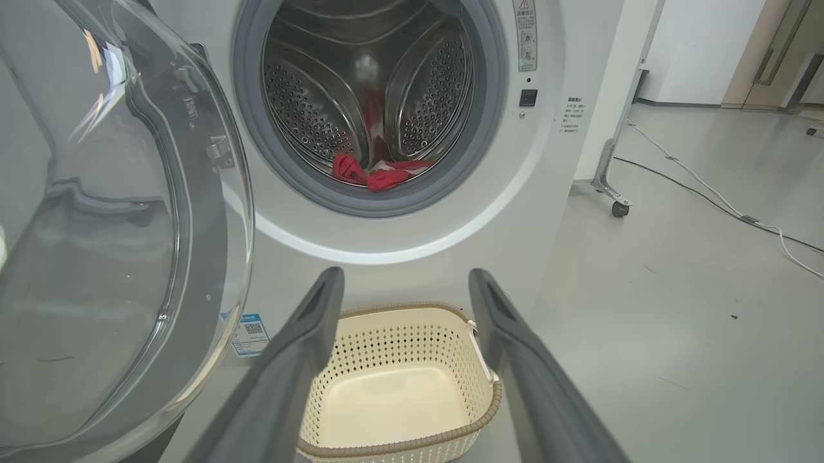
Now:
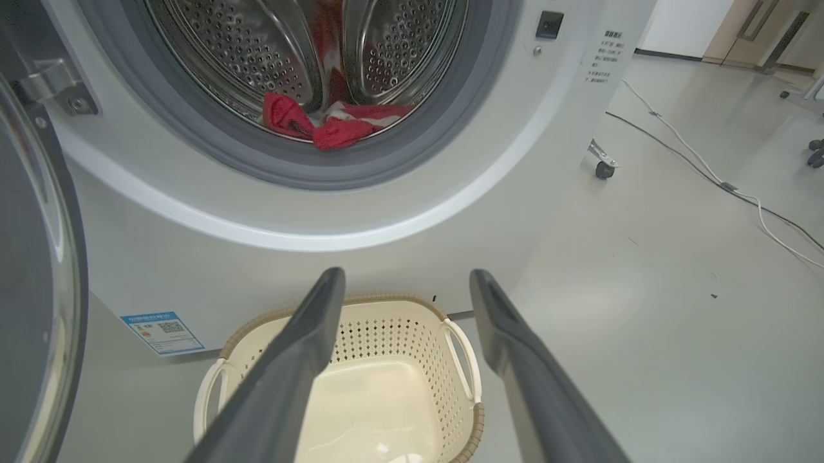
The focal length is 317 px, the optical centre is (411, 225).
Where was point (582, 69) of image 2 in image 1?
[556, 124]
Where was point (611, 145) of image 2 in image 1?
[627, 188]
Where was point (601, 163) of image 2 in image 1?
[616, 203]
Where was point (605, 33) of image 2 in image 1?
[568, 99]
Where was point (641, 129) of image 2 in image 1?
[659, 173]
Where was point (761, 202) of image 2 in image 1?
[782, 231]
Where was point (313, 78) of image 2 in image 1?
[363, 144]
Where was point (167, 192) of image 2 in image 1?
[271, 219]
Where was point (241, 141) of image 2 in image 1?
[322, 184]
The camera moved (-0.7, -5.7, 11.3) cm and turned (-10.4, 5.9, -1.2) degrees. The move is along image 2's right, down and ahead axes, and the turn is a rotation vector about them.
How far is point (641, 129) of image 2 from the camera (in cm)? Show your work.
Same point in image 1: (659, 173)
Lens distortion: small
Without the rotation = (659, 173) rotated by (10.4, -5.9, 1.2) degrees = (621, 122)
Parallax in x = 621 - 641 = -20 px
Pixels from centre = 621 - 411 = 210 px
Depth = (focal length × move right - pixels from centre × move ahead) / parallax = (317 × (-0.7) - 210 × 11.3) / (-20) = (-221.9 - 2373) / (-20) = -2594.9 / (-20) = 129.7 cm
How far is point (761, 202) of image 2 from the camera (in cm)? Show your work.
Same point in image 1: (782, 231)
Lens distortion: too large to triangulate
Depth by eye ≈ 96.5 cm
